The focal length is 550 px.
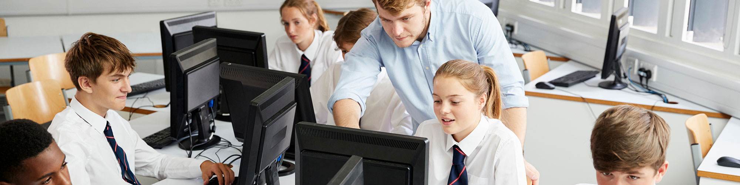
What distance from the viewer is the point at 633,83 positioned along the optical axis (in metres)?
3.27

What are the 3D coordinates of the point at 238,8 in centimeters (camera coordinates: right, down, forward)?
(-124, -80, 518)

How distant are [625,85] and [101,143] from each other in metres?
2.79

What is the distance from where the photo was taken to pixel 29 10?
4.53 metres

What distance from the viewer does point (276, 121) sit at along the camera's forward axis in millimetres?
1432

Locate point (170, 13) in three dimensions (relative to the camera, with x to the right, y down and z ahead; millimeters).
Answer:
(-1836, -725, 5023)

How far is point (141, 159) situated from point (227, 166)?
1.09ft

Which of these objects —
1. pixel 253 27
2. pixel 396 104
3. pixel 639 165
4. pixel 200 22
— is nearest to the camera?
pixel 639 165

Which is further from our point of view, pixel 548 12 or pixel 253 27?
pixel 253 27

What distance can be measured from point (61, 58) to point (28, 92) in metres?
0.75

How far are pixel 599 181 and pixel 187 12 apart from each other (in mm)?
4477

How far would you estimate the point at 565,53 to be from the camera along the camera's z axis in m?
3.91

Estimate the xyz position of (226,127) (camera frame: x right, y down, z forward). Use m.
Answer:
(-0.65, 0.16, 2.48)

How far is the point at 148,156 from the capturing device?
1.92m

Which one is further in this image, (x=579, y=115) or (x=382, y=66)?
(x=579, y=115)

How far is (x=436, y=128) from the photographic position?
1.58 metres

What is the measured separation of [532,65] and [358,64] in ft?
6.46

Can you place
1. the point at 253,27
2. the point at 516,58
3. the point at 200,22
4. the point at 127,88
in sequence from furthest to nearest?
the point at 253,27
the point at 516,58
the point at 200,22
the point at 127,88

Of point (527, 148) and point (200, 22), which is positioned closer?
point (200, 22)

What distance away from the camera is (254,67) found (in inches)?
71.3

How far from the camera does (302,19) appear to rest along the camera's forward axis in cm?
292

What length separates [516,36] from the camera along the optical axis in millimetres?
4578

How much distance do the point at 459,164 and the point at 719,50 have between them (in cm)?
206
